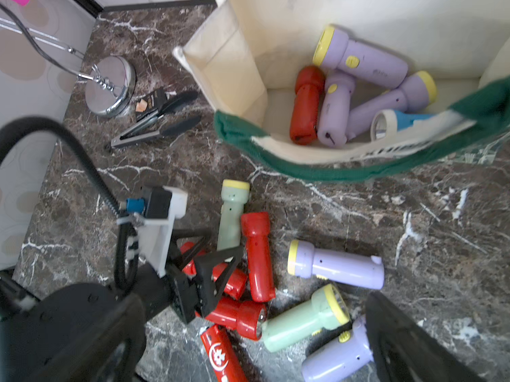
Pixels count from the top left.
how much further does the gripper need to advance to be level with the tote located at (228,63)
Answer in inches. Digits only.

7.7

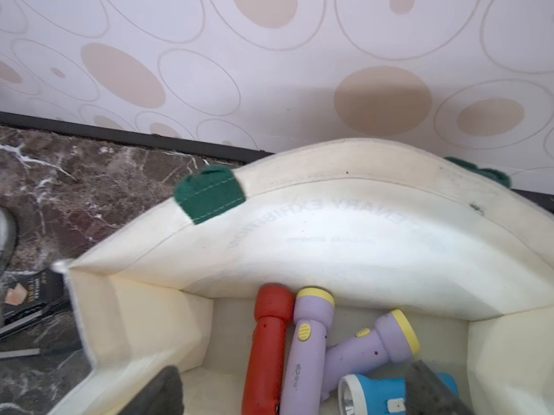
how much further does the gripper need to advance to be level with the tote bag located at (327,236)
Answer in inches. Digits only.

6.3

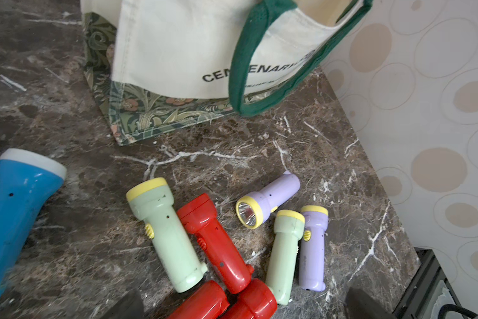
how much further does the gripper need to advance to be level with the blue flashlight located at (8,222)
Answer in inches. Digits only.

3.2

